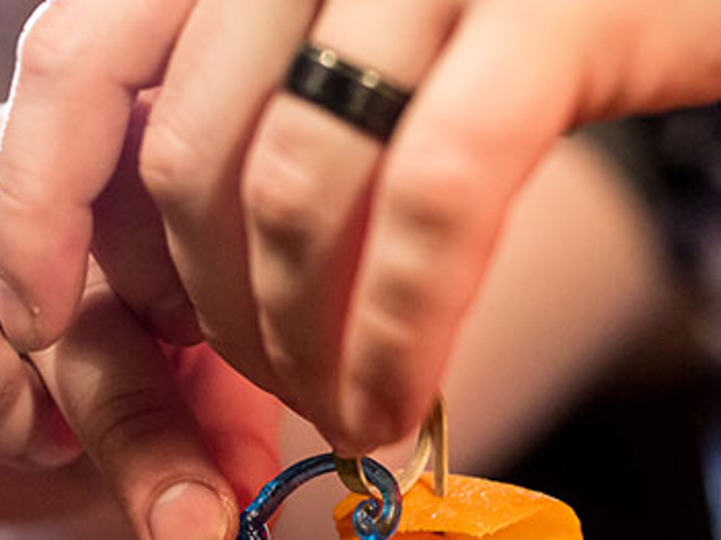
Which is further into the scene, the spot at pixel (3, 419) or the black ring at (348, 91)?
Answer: the spot at pixel (3, 419)
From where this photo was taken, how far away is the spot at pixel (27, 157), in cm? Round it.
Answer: 33 cm
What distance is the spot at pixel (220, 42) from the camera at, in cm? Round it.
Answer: 31 cm
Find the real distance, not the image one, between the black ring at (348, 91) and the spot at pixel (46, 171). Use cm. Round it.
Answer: 6 cm
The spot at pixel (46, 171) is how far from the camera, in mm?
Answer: 329 mm
